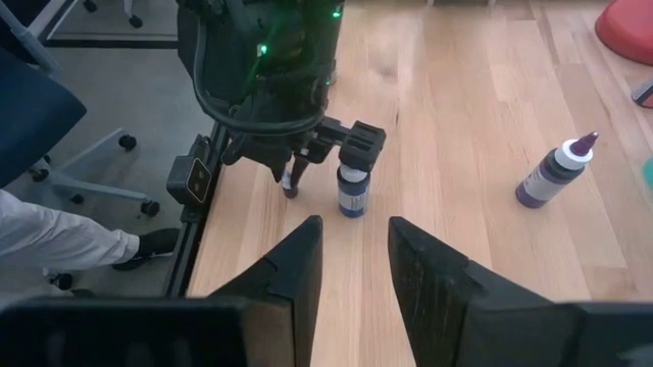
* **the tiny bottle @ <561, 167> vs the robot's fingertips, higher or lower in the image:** higher
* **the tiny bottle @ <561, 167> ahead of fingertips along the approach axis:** 8.5 in
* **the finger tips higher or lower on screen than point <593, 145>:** lower
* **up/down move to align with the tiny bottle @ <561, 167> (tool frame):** 1.8 in down
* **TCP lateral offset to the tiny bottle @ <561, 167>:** 8.9 in right
